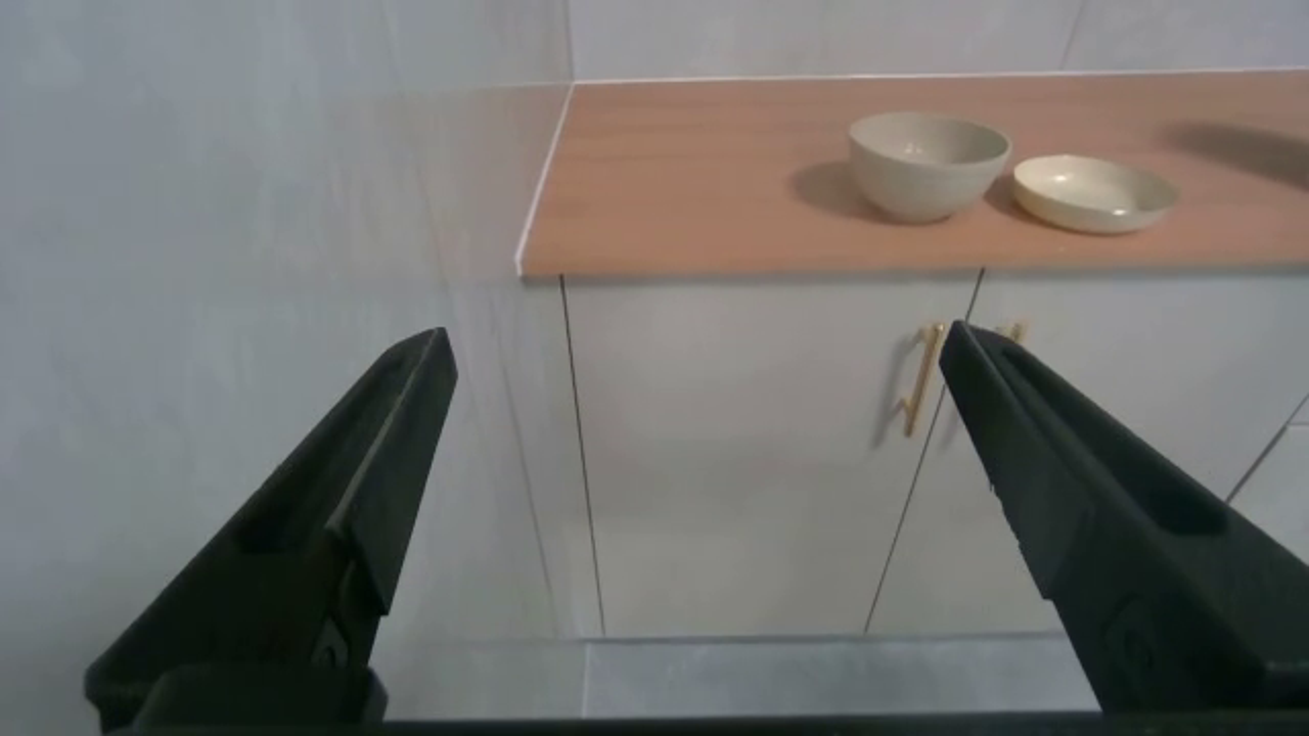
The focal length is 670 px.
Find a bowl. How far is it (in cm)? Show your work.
Pixel: (907, 180)
Edges: (851, 167), (1001, 167)
Span in the image = 1001 - 851 = 150 px
True span ≈ 12.2 cm
Distance from the camera = focal length * true span / span in the image = 670 * 12.2 / 150 = 54.5 cm
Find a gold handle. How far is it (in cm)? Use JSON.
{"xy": [907, 405], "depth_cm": 70.4}
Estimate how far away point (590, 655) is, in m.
1.061
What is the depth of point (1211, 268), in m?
0.607
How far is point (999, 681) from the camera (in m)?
1.012
